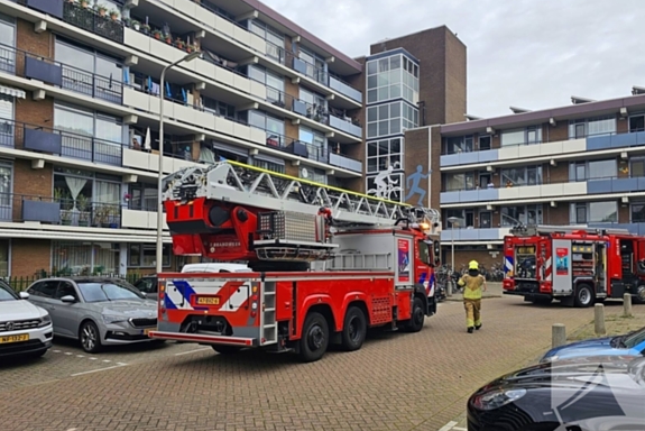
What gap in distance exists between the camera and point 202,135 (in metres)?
28.6

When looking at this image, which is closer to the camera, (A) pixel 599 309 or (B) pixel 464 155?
(A) pixel 599 309

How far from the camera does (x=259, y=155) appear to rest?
1304 inches

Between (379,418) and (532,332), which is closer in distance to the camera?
(379,418)

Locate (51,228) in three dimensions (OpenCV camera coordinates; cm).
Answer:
(-1043, 49, 2165)

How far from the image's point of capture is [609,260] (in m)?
21.7

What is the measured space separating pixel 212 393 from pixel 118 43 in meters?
21.1

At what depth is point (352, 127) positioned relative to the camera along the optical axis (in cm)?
4269

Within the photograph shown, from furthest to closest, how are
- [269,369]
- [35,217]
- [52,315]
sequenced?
[35,217] → [52,315] → [269,369]

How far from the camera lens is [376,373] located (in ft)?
29.1

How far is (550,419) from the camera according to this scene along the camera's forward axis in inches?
152

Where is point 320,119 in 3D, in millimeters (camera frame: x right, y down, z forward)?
(-149, -6726, 39028)

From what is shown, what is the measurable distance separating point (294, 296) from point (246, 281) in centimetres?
98

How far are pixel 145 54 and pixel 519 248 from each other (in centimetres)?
1863

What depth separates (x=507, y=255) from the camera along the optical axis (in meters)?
22.5

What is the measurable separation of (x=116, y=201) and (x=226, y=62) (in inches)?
444

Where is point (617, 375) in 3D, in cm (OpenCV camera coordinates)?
(228, 123, 426)

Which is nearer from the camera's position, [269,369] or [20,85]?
[269,369]

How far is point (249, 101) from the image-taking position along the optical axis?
1262 inches

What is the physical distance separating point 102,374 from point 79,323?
8.80 ft

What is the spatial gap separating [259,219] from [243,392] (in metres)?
3.44

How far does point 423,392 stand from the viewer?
7.58 meters

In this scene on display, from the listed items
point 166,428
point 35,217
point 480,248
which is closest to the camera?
point 166,428
